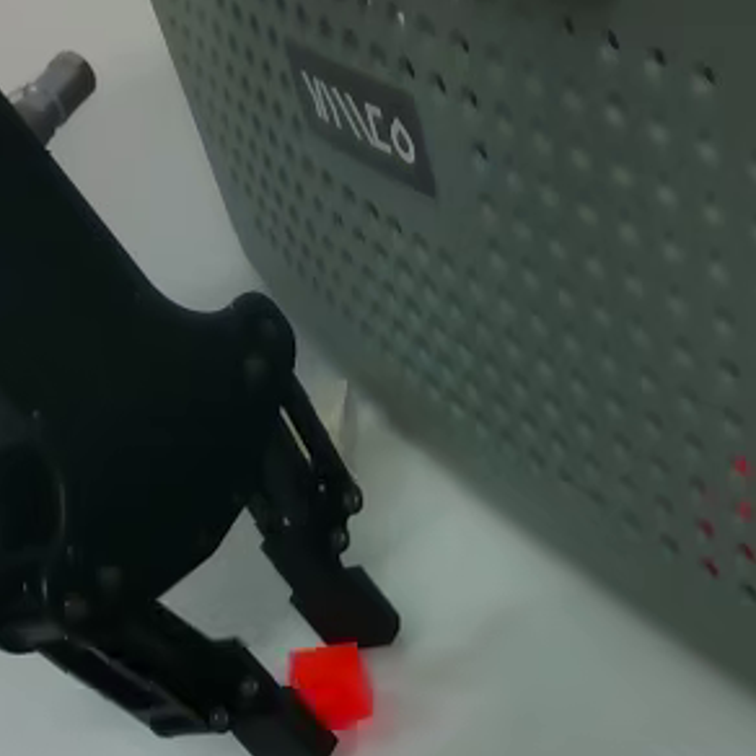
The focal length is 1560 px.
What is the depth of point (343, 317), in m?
0.40
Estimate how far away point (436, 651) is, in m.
0.36
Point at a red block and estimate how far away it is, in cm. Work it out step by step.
Location: (332, 684)
Edges: (318, 648), (346, 731)
Apparent size = sqrt((346 - 318)^2 + (731 - 648)^2) = 88 px
Real size: about 2.0 cm
Depth = focal length * real size / apparent size = 1560 * 2.0 / 88 = 35.5 cm
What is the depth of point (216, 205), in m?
0.52
